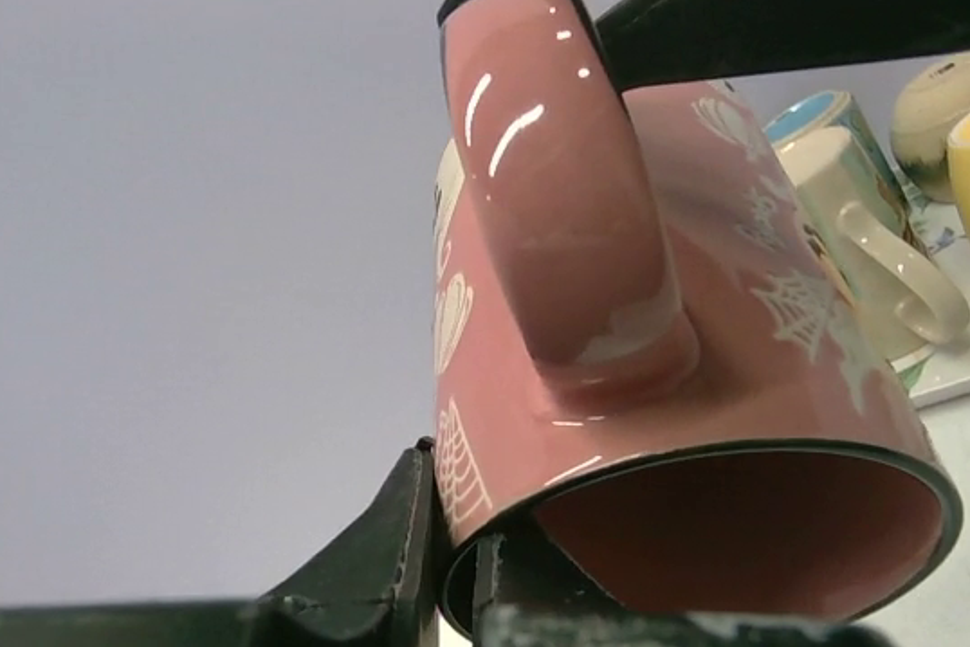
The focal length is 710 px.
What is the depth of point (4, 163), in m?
0.49
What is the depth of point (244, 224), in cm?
54.4
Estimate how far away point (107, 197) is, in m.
0.51
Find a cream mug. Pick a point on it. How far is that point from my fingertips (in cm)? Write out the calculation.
Where the fingertips would meet: pixel (466, 470), depth ≈ 14.9 cm
Cream mug: pixel (909, 303), depth ≈ 43.4 cm
Forward = object depth − fingertip depth = 43.4 − 14.9 = 28.5 cm
Right of the fingertips ≈ 26.4 cm
Down from the fingertips ≈ -6.9 cm
Total distance = √(forward² + right² + down²) = √(28.5² + 26.4² + (-6.9)²) = 39.5 cm
